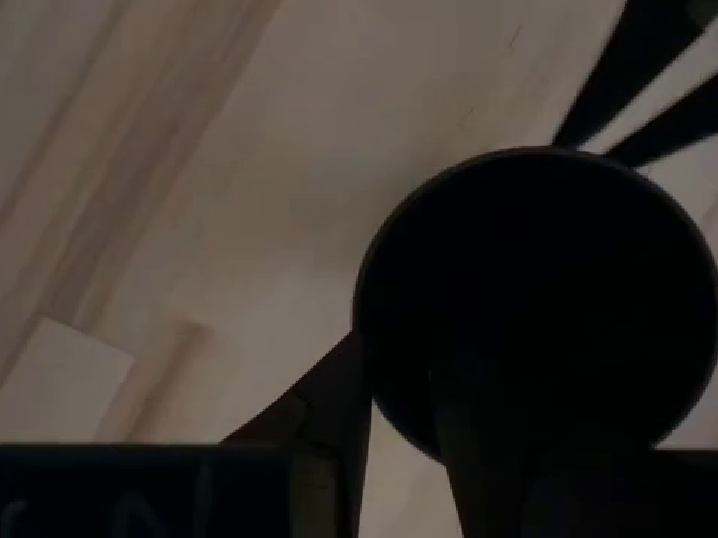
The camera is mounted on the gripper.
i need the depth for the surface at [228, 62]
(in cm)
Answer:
Roughly 20.3 centimeters from the viewpoint.
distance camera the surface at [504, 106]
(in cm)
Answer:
That's 23.1 centimeters.
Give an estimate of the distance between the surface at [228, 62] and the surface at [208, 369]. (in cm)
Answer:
Just about 13.6 centimeters.
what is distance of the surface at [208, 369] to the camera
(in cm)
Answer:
22.4 centimeters.
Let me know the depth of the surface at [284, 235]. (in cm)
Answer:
The camera is 22.0 centimeters from the surface at [284, 235].
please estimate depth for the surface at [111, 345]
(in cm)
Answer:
Roughly 21.3 centimeters.
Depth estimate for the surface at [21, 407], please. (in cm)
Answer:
I'd estimate 20.9 centimeters.
